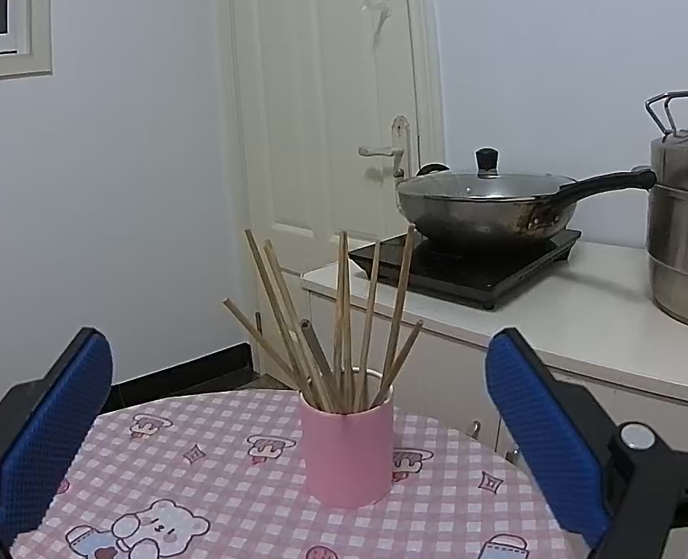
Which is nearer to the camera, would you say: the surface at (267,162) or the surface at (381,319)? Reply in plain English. Should be the surface at (381,319).
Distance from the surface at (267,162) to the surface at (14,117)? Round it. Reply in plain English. It's about 0.9 meters.
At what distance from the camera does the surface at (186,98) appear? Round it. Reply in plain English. Somewhere near 1.7 meters.
